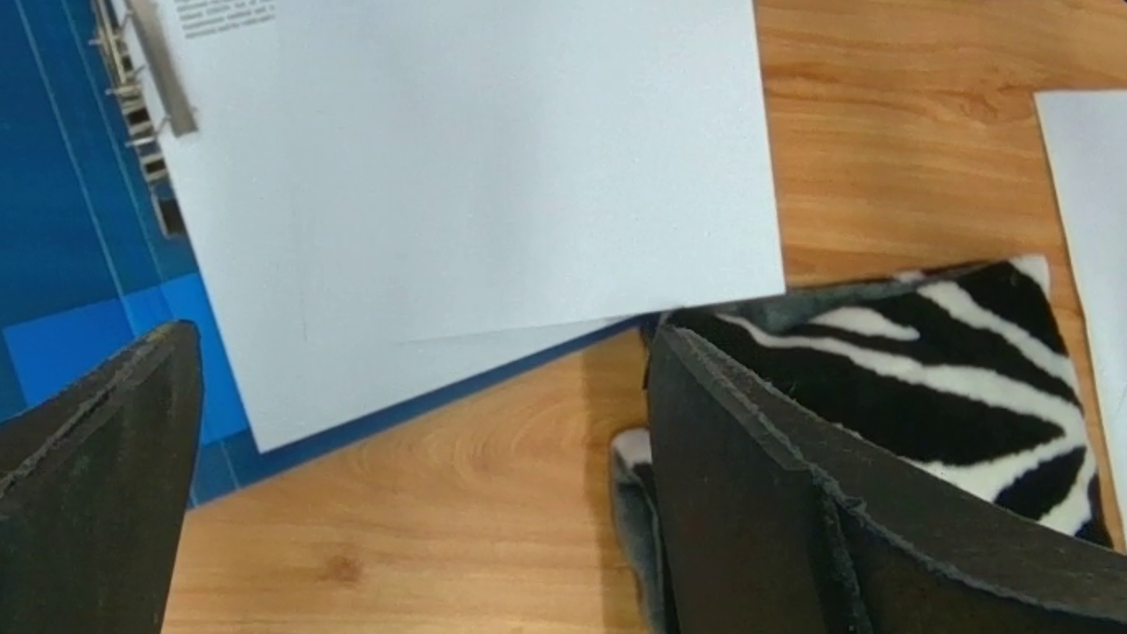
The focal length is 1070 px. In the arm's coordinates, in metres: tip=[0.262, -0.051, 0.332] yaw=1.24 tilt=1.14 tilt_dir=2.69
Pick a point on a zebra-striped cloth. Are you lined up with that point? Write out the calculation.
Zebra-striped cloth: at (922, 356)
Where the gripper would land if lowered straight down: (241, 444)
Offset right in the picture: about 0.310 m
Offset up in the picture: about 0.045 m
Picture right, in the arm's axes = (cos(yaw), sin(yaw)) = (cos(1.24), sin(1.24)) = (0.325, 0.946)
Picture up, in the arm's axes = (-sin(yaw), cos(yaw)) = (-0.946, 0.325)
Move = offset right * picture right + offset up * picture up = 0.310 * (0.325, 0.946) + 0.045 * (-0.946, 0.325) = (0.058, 0.308) m
New position = tip + move = (0.262, -0.051) + (0.058, 0.308) = (0.320, 0.257) m
Distance to move = sqrt(0.058^2 + 0.308^2) = 0.313 m
Lined up (within 0.02 m)? 0.313 >= 0.02, so no
